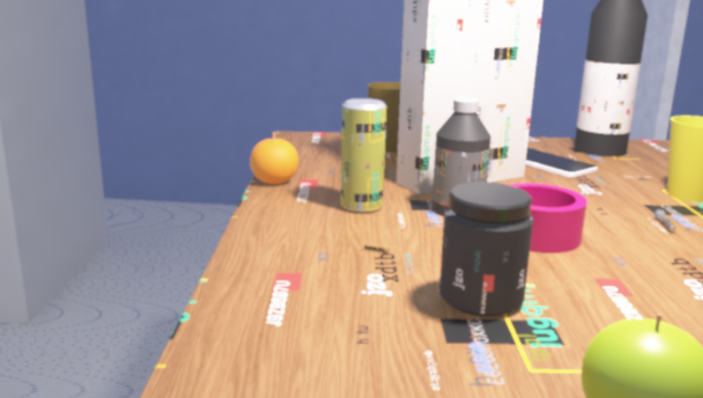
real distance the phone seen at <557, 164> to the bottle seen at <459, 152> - 30.9 cm
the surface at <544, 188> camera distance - 74.8 cm
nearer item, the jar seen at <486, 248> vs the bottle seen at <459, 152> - the jar
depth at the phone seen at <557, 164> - 99.1 cm
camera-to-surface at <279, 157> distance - 86.1 cm
